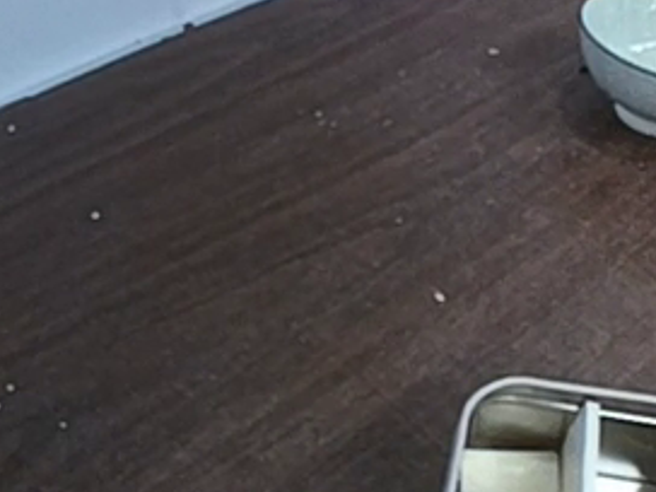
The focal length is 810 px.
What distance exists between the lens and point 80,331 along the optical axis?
0.349 meters

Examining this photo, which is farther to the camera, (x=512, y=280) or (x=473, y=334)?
(x=512, y=280)

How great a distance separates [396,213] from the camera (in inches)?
15.98

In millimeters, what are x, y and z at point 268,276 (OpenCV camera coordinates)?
(-27, 14, 375)

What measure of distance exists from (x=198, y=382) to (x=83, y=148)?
0.186 meters

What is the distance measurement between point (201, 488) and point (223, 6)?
39.7cm

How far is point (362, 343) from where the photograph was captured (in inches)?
13.60

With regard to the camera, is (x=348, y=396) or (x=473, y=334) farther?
(x=473, y=334)

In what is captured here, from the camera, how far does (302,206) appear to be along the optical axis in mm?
411

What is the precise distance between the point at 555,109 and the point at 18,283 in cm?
32.1

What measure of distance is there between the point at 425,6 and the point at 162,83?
0.203 m

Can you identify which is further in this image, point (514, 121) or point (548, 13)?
point (548, 13)

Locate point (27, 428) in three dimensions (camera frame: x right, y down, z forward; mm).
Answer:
(-122, 75, 312)

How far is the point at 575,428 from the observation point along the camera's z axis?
0.263m

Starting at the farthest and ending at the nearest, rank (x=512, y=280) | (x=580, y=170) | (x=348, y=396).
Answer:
1. (x=580, y=170)
2. (x=512, y=280)
3. (x=348, y=396)

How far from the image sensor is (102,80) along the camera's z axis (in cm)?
50.6

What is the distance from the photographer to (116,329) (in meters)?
0.351

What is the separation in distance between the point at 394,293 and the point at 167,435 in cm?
12.1

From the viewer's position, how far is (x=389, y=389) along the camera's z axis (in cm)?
32.8

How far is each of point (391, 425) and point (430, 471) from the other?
2.5 centimetres

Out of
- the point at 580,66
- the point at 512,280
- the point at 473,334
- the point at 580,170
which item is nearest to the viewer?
the point at 473,334

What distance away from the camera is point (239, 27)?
0.551m

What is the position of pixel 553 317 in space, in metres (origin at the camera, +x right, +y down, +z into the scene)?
(0.102, 0.032, 0.355)
